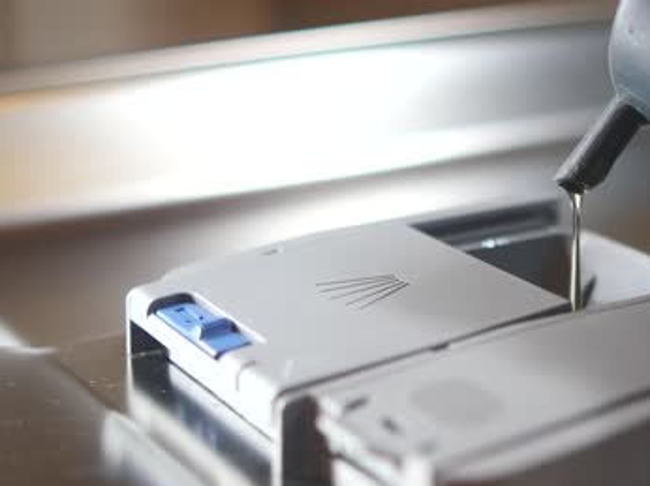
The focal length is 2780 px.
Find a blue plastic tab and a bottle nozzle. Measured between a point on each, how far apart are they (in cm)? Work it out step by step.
Blue plastic tab: pixel (203, 327), depth ≈ 49.5 cm
Bottle nozzle: pixel (600, 147), depth ≈ 50.5 cm
Offset across the image ≈ 7.8 cm
Depth offset = 50.5 - 49.5 = 1.0 cm
Total distance = √(offset across the image² + depth offset²) = √(7.8² + 1.0²) = 7.9 cm
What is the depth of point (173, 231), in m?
0.606
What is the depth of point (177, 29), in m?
0.622
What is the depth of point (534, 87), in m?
0.667
